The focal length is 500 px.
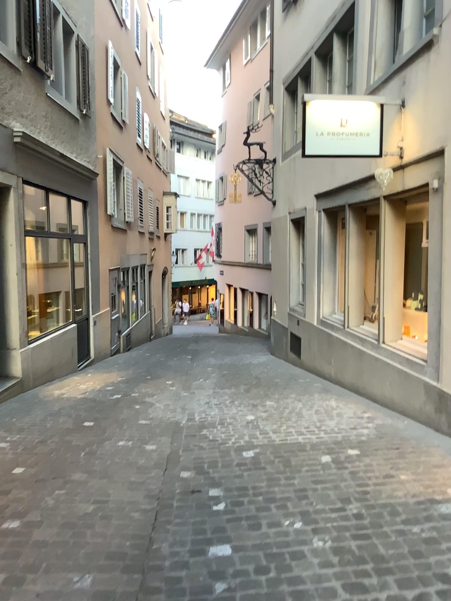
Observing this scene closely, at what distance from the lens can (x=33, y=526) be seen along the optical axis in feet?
8.85

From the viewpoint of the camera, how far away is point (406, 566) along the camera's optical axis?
2291 millimetres

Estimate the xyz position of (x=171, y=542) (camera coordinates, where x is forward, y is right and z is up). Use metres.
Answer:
(2.59, -0.28, -1.29)

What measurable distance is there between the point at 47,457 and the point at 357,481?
2.29 meters

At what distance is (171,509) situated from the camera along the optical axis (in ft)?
9.75

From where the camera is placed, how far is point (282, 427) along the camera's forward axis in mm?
4680

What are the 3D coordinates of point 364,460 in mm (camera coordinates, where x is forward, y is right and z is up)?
(3725, 1045, -1245)

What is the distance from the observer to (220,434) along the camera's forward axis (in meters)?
4.50

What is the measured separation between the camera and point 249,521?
2801 mm

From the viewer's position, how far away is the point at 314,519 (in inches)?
110

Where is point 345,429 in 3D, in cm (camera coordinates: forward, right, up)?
(456, 111, -124)

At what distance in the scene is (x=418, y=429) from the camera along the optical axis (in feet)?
14.7

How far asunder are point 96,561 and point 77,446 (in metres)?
1.81

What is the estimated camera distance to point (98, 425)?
4.75 metres

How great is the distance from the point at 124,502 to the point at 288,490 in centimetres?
104
